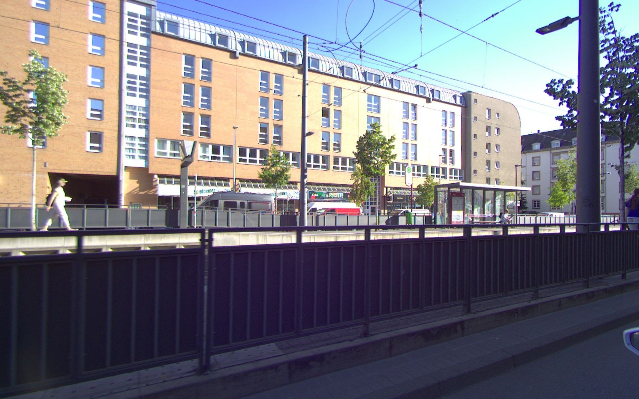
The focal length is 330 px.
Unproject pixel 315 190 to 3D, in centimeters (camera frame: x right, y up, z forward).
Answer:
(-82, 130, 3832)

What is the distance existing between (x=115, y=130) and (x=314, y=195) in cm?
2046

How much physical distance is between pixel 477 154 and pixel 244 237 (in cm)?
4964

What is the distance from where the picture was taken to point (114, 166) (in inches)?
1156

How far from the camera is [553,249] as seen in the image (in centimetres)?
469

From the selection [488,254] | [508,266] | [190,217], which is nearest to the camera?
[488,254]

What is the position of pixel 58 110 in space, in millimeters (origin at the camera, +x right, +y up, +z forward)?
(-8662, 2899, 10779)

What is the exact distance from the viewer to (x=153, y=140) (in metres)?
31.0

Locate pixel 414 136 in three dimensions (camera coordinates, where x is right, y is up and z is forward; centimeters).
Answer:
(1325, 899, 4671)

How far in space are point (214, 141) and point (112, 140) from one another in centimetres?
881

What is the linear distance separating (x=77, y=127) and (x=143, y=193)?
7.38 metres

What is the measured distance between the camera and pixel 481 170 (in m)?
52.7

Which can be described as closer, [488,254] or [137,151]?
[488,254]

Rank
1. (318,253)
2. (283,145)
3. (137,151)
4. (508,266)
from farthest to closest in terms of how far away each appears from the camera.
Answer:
(283,145) → (137,151) → (318,253) → (508,266)

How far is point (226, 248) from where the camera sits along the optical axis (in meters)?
10.7

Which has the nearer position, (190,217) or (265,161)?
(190,217)

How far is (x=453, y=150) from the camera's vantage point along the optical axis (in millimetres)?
50440

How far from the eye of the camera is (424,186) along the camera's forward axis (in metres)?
38.6

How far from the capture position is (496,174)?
5460cm

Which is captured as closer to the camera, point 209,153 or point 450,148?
point 209,153

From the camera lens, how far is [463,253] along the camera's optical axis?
3707 mm

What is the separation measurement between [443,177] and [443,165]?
170 cm

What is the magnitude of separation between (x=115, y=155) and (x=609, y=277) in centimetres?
3377
